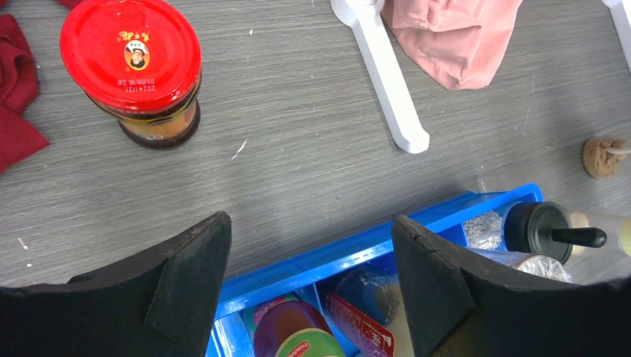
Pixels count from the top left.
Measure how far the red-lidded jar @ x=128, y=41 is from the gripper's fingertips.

Approximately 13.1 cm

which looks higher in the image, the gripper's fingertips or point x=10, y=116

Point x=10, y=116

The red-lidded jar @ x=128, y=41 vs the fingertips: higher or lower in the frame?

Higher

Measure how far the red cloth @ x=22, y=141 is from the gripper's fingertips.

Approximately 23.3 cm

